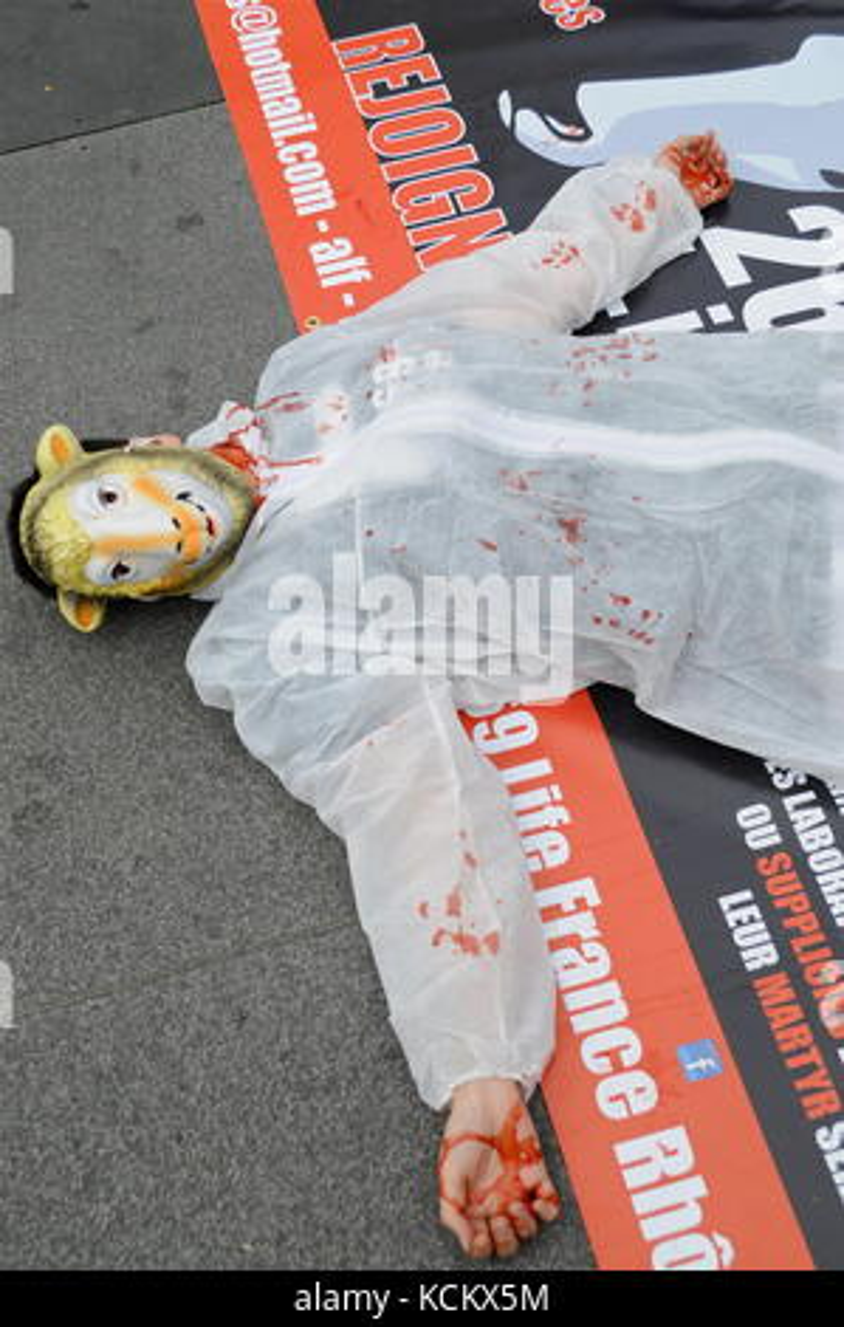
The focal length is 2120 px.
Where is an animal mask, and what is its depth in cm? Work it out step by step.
Position in the image: (128, 523)
Opposite edges: (21, 532), (252, 512)
Apparent span = √((252 − 21)² + (532 − 512)²) = 232 px
Actual span ≈ 25.0 cm
Depth = focal length × actual span ÷ apparent span = 2120 × 25.0 ÷ 232 = 228.4 cm
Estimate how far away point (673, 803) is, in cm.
228.8
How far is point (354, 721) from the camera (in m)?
2.23
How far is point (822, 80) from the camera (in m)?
2.79
